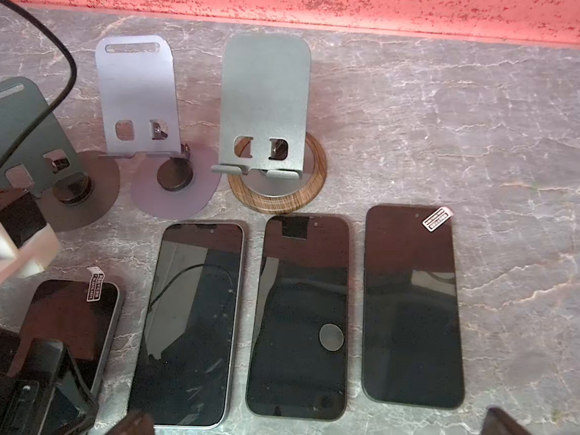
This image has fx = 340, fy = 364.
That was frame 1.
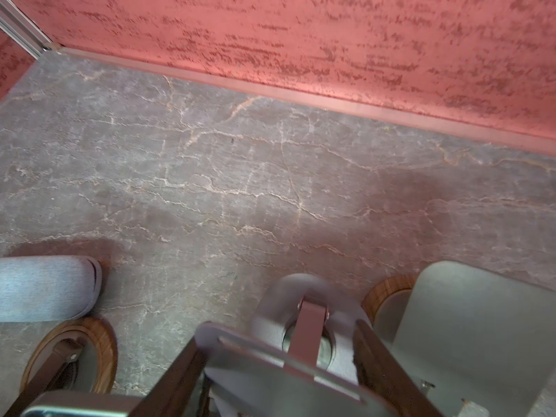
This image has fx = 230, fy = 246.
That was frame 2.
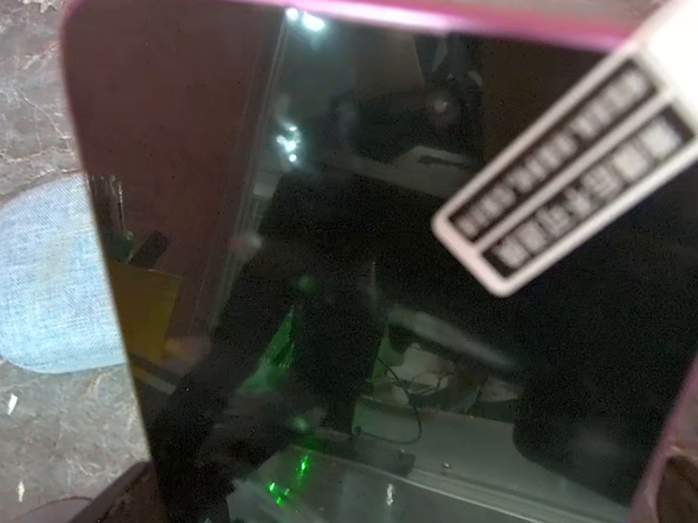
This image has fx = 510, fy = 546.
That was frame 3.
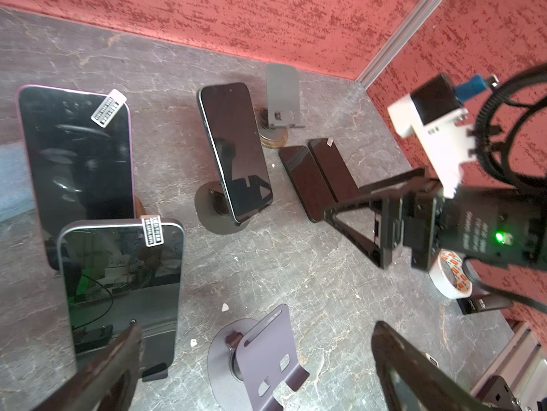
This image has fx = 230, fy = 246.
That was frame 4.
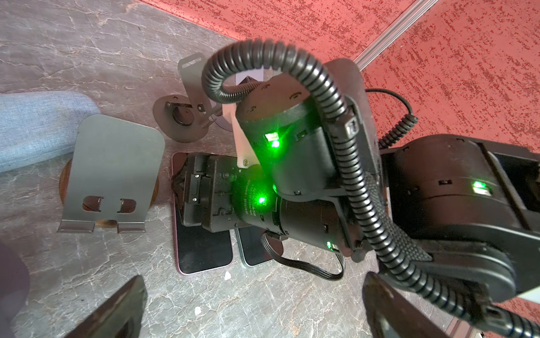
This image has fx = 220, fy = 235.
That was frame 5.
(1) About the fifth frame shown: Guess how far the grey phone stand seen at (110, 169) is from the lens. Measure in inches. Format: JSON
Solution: {"value_in": 7.3}
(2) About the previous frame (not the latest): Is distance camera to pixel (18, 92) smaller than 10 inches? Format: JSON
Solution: {"value": true}
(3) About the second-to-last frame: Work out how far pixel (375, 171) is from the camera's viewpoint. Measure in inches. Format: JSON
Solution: {"value_in": 22.5}
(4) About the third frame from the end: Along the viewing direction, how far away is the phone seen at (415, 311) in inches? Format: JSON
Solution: {"value_in": 2.2}
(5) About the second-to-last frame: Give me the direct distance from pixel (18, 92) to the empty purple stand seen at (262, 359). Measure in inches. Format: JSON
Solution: {"value_in": 10.2}
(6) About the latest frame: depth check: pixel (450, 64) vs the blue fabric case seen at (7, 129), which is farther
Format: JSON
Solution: {"value": "pixel (450, 64)"}
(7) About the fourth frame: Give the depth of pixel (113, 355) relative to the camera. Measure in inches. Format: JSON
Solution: {"value_in": 2.9}
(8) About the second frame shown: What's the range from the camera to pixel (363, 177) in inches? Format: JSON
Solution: {"value_in": 9.8}
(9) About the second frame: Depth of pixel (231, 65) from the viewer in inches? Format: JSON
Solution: {"value_in": 13.2}
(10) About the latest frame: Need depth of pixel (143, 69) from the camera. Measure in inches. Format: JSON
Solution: {"value_in": 12.9}
